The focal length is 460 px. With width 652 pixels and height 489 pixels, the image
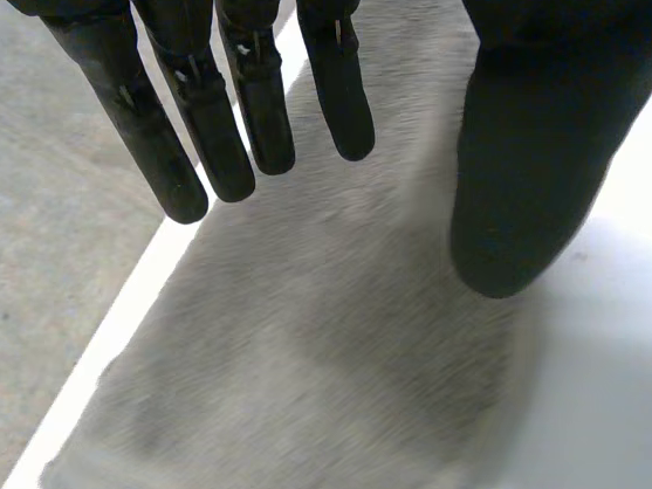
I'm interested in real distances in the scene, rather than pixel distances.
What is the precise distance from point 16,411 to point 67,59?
45.1 centimetres

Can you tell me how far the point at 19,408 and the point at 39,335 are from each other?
0.09m

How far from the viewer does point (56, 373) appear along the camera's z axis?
58.1 cm

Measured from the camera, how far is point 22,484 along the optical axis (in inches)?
19.39

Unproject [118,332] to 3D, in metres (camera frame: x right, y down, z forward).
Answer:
(-0.245, 0.105, 0.541)

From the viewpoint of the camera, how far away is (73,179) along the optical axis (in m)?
0.60

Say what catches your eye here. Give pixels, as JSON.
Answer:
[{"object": "towel", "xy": [302, 363]}]

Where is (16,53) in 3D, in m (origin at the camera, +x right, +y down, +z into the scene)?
(-0.381, -0.237, 0.565)

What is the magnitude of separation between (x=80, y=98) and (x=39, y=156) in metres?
0.09

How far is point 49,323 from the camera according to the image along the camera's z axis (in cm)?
57.9

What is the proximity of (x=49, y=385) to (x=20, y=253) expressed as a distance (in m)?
0.17

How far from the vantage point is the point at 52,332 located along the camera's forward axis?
580mm

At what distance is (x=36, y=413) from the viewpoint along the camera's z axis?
56.7 centimetres

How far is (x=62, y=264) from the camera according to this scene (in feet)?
1.93

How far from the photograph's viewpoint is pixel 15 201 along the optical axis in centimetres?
56.1
